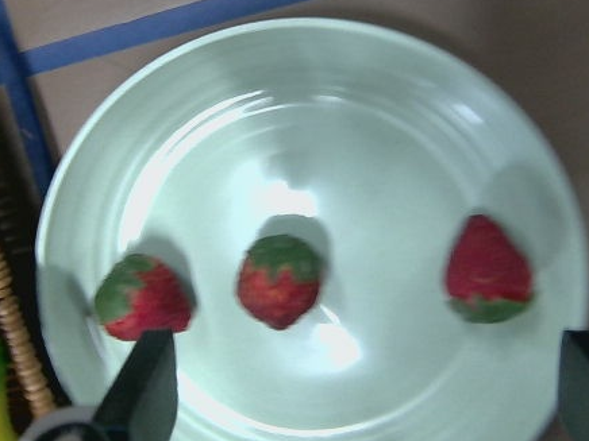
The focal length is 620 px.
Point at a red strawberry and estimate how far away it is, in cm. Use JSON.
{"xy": [489, 279], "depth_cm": 23.6}
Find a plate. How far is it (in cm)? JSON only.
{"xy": [345, 135], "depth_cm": 25.5}
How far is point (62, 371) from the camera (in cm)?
27.3
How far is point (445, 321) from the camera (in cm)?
26.1
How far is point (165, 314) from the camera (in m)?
0.26
